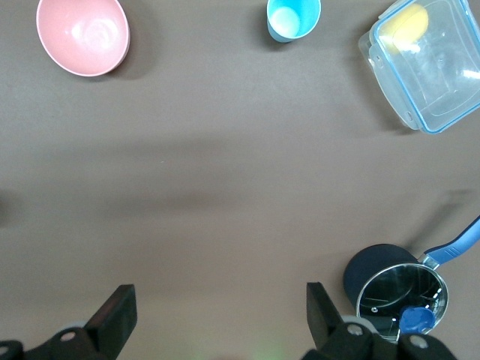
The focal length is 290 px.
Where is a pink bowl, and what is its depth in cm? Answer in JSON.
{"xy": [84, 34], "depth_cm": 46.5}
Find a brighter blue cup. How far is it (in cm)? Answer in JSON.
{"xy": [292, 19], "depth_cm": 47.2}
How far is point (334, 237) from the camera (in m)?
0.584
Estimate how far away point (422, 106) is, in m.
0.465
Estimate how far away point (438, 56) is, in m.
0.447
